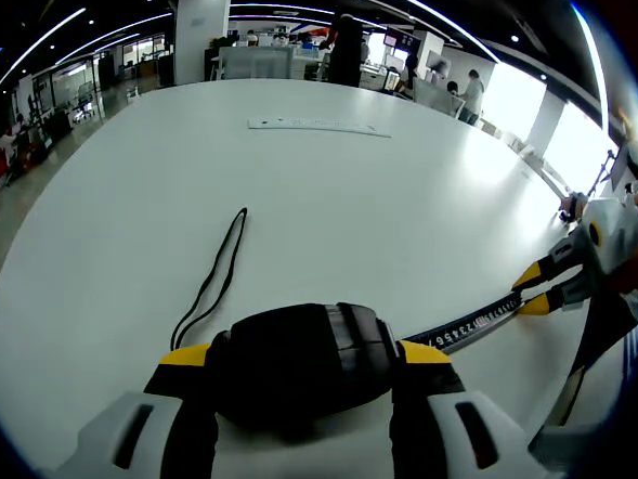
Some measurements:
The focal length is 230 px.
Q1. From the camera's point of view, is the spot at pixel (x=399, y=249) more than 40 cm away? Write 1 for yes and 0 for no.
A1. 0

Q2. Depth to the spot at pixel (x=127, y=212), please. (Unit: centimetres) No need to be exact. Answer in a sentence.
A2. Measured from the camera, the spot at pixel (x=127, y=212) is 18 cm away.

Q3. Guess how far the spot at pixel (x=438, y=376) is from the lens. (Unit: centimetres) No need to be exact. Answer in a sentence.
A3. From the lens, the spot at pixel (x=438, y=376) is about 7 cm away.

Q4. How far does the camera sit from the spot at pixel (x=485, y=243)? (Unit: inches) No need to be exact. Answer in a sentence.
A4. The distance between the lens and the spot at pixel (x=485, y=243) is 10 in.

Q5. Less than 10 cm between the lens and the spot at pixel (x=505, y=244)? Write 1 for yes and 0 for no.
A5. 0

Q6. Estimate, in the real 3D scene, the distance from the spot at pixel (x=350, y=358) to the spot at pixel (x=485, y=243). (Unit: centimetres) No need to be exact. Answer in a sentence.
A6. The 3D distance between the spot at pixel (x=350, y=358) and the spot at pixel (x=485, y=243) comes to 30 cm.

